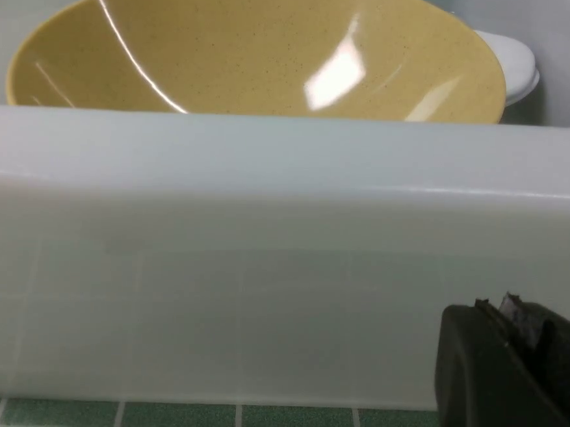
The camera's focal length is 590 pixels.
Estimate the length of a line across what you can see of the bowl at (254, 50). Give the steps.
Real size ≈ 21.5 cm
Opposite edges: (30, 34), (491, 50)
Size in pixels = √((491 − 30)² + (50 − 34)²) = 461 px
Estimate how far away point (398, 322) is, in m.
0.176
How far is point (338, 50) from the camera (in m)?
0.344
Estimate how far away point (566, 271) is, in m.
0.145
